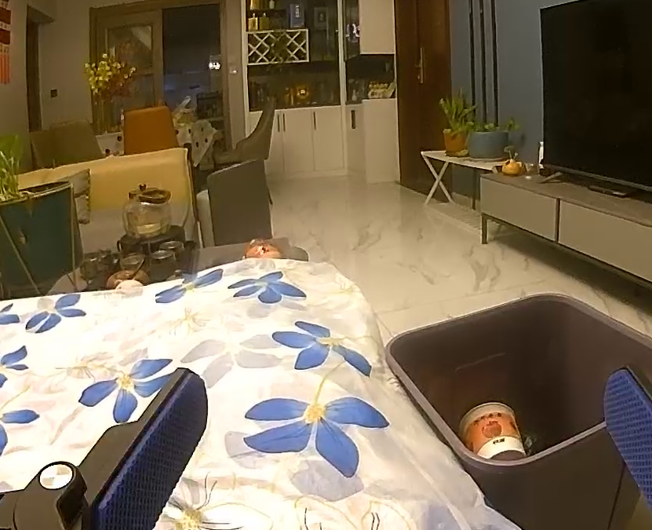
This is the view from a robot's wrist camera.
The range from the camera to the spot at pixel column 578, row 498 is 0.32 m.
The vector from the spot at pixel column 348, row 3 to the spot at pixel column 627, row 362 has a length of 5.08 m.
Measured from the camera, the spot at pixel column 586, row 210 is 1.65 m away.
